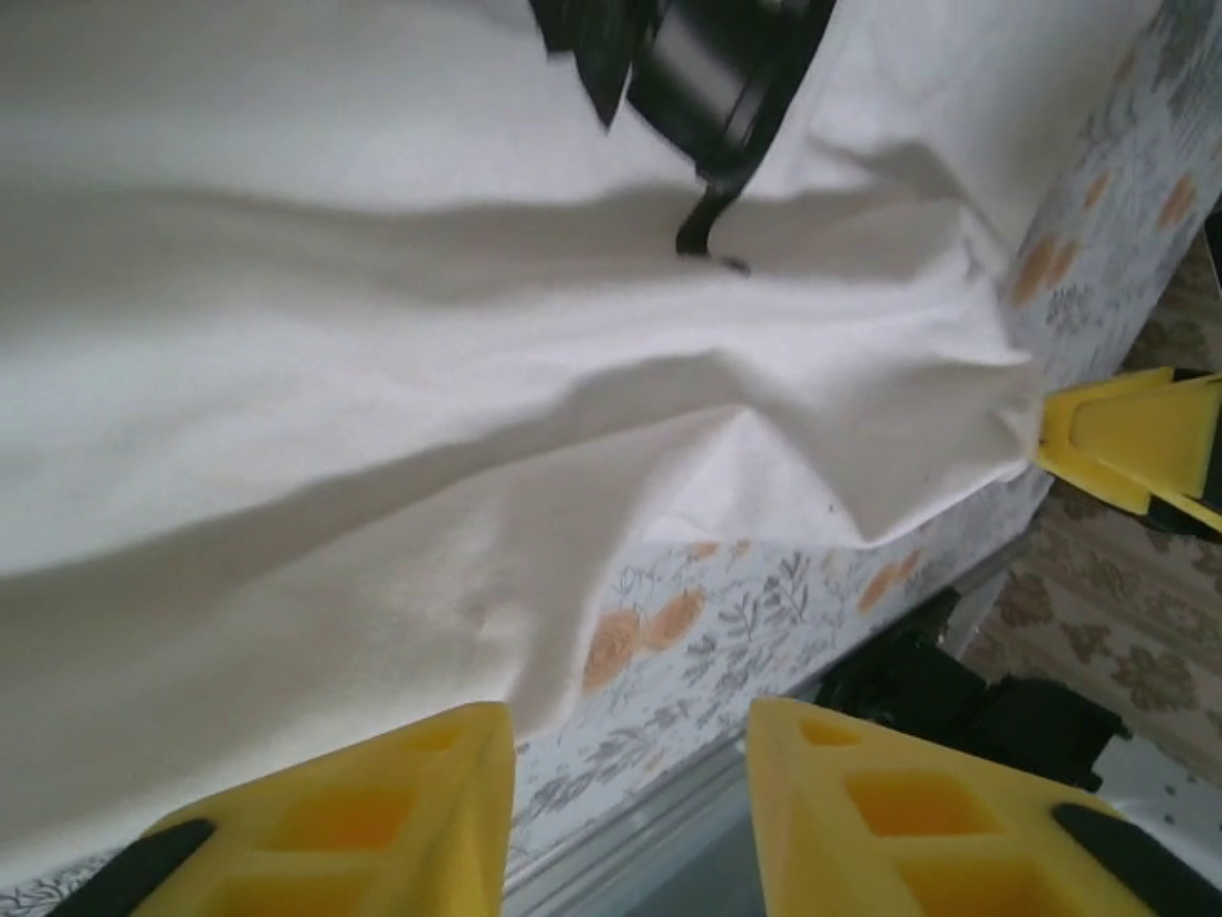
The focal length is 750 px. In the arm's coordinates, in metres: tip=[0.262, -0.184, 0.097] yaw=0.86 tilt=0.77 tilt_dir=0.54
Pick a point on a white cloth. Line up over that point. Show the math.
White cloth: at (367, 358)
Where the gripper would land: (328, 442)
Gap right in the image ≈ 0.012 m
Gap up in the image ≈ 0.014 m
Image right, in the arm's axes = (cos(yaw), sin(yaw)) = (cos(0.86), sin(0.86)) = (0.652, 0.758)
Image up, in the arm's axes = (-sin(yaw), cos(yaw)) = (-0.758, 0.652)
Move = gap right × image right + gap up × image up = 0.012 × (0.652, 0.758) + 0.014 × (-0.758, 0.652) = (-0.003, 0.018) m
New position = tip + move = (0.262, -0.184) + (-0.003, 0.018) = (0.259, -0.166) m
Distance to move = √((-0.003)² + 0.018²) = 0.018 m
Lined up already (within 0.02 m)? 0.018 < 0.02, so yes
